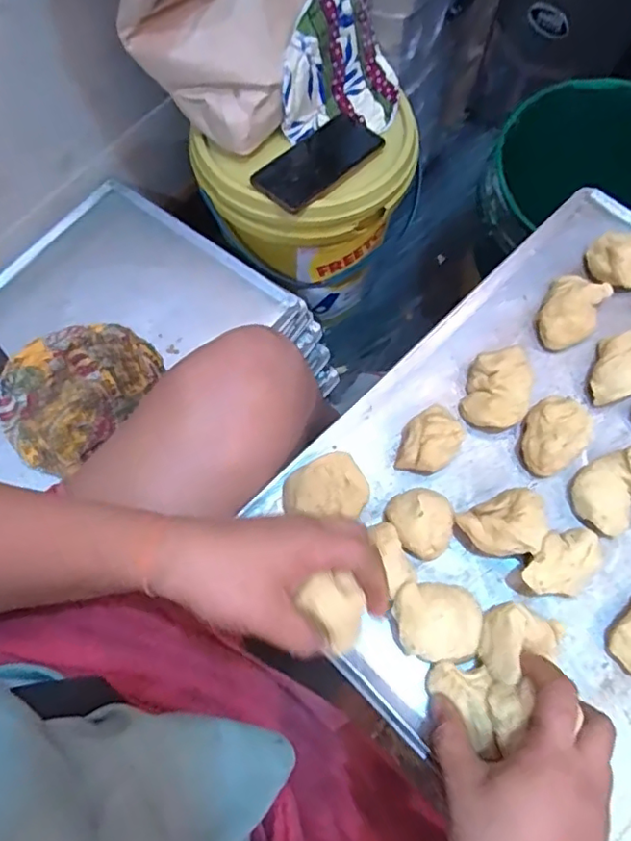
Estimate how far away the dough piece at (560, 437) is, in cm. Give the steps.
Opposite edges: (552, 396), (551, 476)
Actual size ≈ 6.1 cm
Apparent size = √((552 − 551)² + (476 − 396)²) = 80 px
Focal length ≈ 580 px
Depth = focal length × actual size / apparent size = 580 × 6.1 / 80 = 44.2 cm
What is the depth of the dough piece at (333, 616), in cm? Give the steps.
Opposite edges: (311, 576), (355, 643)
Actual size ≈ 4.6 cm
Apparent size = √((355 − 311)² + (643 − 576)²) = 80 px
Depth = focal length × actual size / apparent size = 580 × 4.6 / 80 = 33.4 cm
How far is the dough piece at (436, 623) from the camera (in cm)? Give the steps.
Opposite edges: (393, 617), (482, 617)
Actual size ≈ 6.1 cm
Apparent size = 482 − 393 = 89 px
Depth = focal length × actual size / apparent size = 580 × 6.1 / 89 = 39.8 cm
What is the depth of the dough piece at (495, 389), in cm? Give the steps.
Opposite edges: (496, 350), (495, 431)
Actual size ≈ 6.4 cm
Apparent size = √((496 − 495)² + (431 − 350)²) = 81 px
Depth = focal length × actual size / apparent size = 580 × 6.4 / 81 = 45.8 cm
